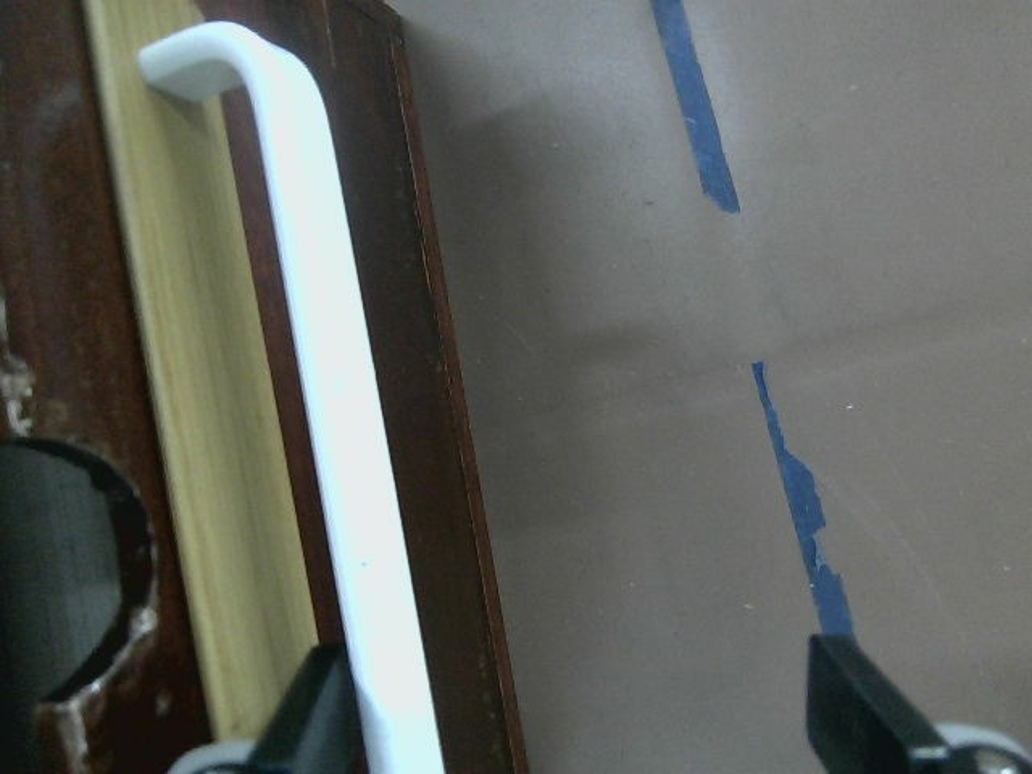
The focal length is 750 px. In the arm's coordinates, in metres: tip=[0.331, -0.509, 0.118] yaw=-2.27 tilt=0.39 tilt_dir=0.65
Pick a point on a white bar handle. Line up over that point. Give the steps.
White bar handle: at (339, 452)
Spot straight below the gripper: (677, 543)
Gap right in the image ~ -0.027 m
Gap up in the image ~ 0.049 m
Image right, in the arm's axes = (cos(yaw), sin(yaw)) = (cos(-2.27), sin(-2.27)) = (-0.644, -0.765)
Image up, in the arm's axes = (-sin(yaw), cos(yaw)) = (0.765, -0.644)
Move = gap right * image right + gap up * image up = -0.027 * (-0.644, -0.765) + 0.049 * (0.765, -0.644) = (0.055, -0.011) m
Target = tip + move = (0.331, -0.509) + (0.055, -0.011) = (0.386, -0.520) m
Distance to move = sqrt(0.055**2 + (-0.011)**2) = 0.056 m
Lined up before moving (within 0.02 m)? 0.056 >= 0.02, so no
